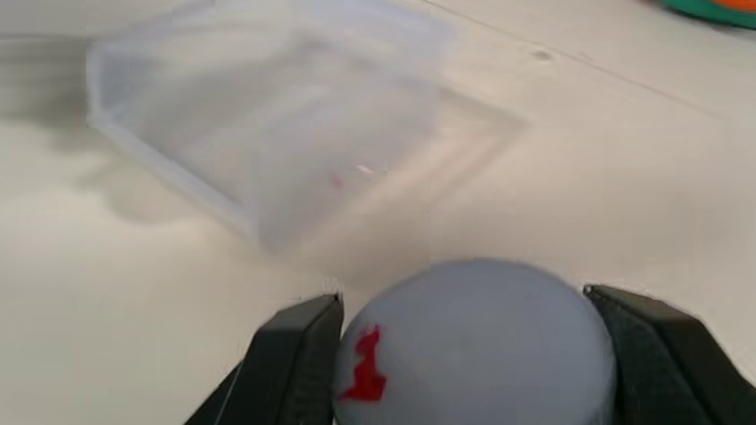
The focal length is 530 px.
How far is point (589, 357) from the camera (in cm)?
8.1
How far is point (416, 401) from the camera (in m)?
0.078
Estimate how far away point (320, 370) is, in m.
0.080
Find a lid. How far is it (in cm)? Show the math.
Pixel: (475, 379)
Edge pixels: (334, 385), (615, 385)
Apparent size = 615 − 334 = 281 px
True size ≈ 4.3 cm
Distance = focal length × true size ÷ apparent size = 530 × 4.3 ÷ 281 = 8.1 cm
